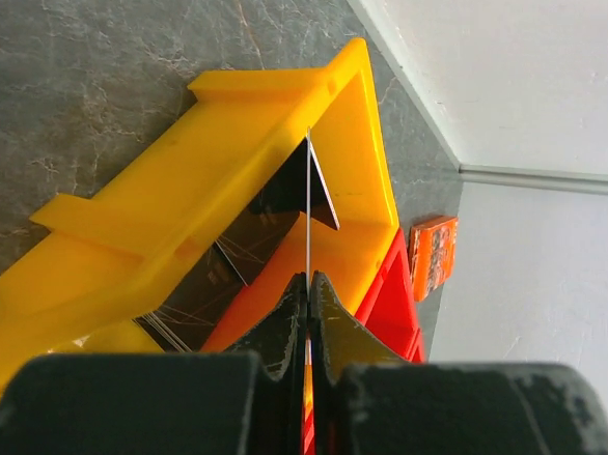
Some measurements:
Any idea how far the surface at (603, 296) is from the surface at (392, 98)?
About 54.3 centimeters, straight-line.
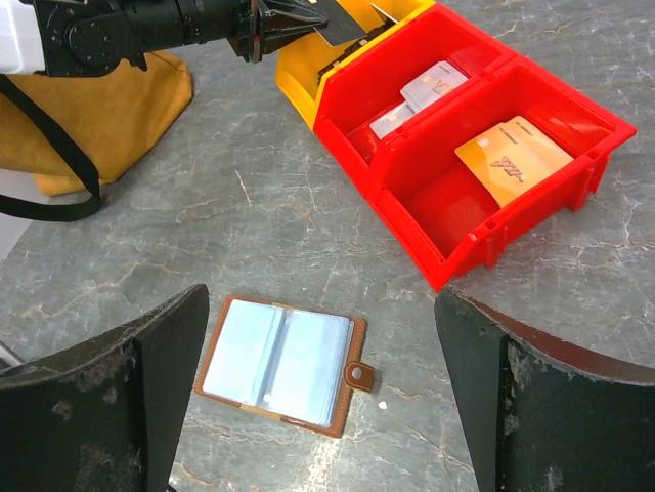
Any idea how far the surface at (487, 409) is from the surface at (442, 262)?
About 22.8 centimeters, straight-line.
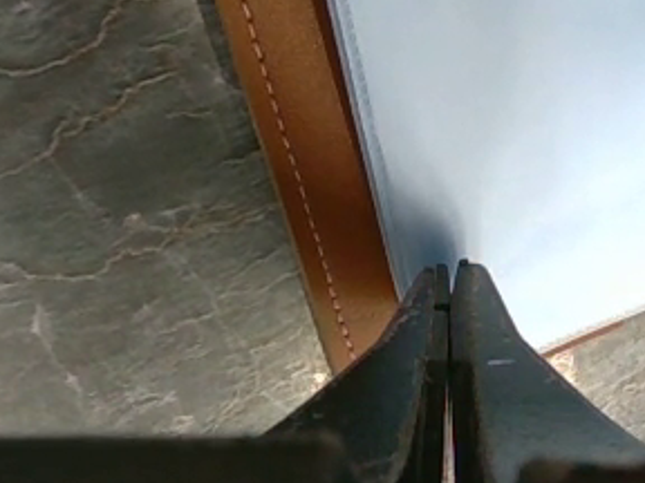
Any idea how far the surface at (204, 356) is from the surface at (444, 1)?
About 6.9 centimeters, straight-line.
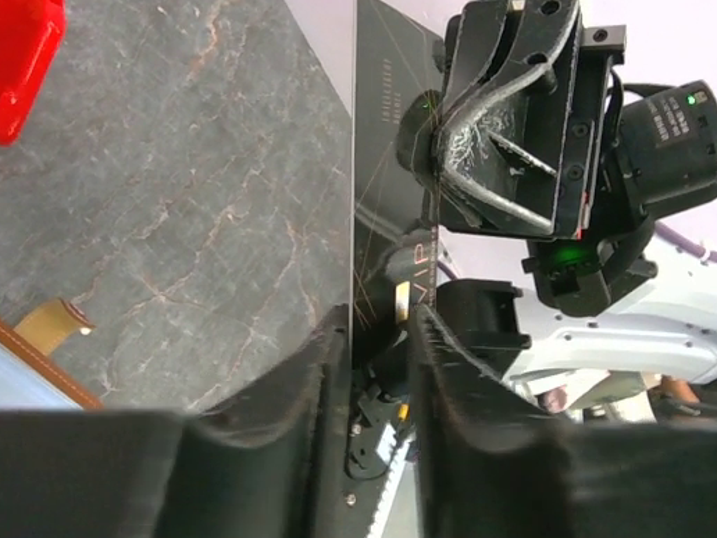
Any idea how far the surface at (38, 120) is from the surface at (512, 123)?
About 28.2 centimeters, straight-line.
